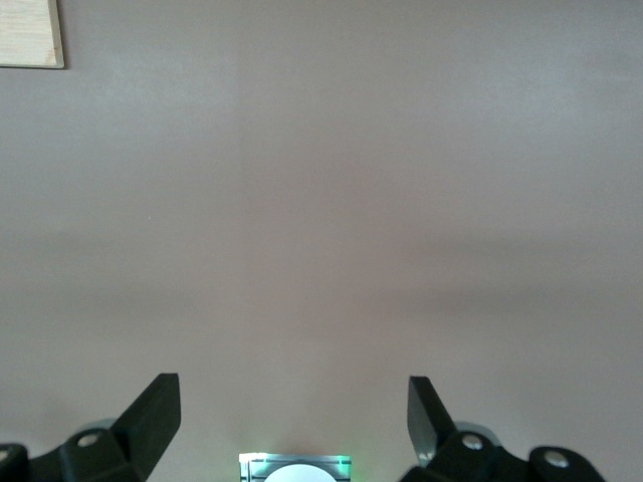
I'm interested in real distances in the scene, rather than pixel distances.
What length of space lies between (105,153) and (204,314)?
0.279 m

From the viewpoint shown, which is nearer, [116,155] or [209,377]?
[116,155]

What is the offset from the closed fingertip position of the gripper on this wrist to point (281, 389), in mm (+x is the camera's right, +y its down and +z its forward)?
(-60, 186, 485)

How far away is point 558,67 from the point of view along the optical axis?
0.518m

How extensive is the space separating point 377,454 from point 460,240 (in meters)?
0.406

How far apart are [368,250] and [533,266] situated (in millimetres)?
255

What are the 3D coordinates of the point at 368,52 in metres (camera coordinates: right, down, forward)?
(0.059, -0.253, 0.515)

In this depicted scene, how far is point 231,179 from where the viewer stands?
0.560 metres

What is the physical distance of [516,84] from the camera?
524 millimetres

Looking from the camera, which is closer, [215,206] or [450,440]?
[450,440]

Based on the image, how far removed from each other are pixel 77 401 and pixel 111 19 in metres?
0.601

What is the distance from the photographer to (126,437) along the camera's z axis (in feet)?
0.369

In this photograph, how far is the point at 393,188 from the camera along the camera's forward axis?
561mm

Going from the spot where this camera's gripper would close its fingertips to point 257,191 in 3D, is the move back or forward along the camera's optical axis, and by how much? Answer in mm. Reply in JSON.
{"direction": "forward", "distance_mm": 400}

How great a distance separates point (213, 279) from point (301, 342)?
0.566ft

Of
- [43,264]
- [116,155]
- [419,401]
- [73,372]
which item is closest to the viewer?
[419,401]

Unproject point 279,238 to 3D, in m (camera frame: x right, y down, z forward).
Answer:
(-0.066, -0.006, 0.582)

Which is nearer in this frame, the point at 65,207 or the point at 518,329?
the point at 65,207

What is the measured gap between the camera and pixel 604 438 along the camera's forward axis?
0.669 meters

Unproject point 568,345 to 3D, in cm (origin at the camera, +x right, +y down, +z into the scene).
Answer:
(39.5, 16.8, 62.4)

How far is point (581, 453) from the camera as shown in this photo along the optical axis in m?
0.677

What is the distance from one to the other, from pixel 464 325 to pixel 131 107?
59.1cm

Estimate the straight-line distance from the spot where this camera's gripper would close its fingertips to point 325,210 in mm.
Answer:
421

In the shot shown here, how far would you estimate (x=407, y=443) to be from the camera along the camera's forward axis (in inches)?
26.60

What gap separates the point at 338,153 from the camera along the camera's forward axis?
1.802 feet

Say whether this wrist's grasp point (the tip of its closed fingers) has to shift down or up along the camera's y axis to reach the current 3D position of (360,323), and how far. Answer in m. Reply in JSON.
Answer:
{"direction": "down", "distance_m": 0.069}

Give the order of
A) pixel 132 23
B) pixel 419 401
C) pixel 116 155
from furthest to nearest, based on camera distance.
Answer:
1. pixel 116 155
2. pixel 132 23
3. pixel 419 401
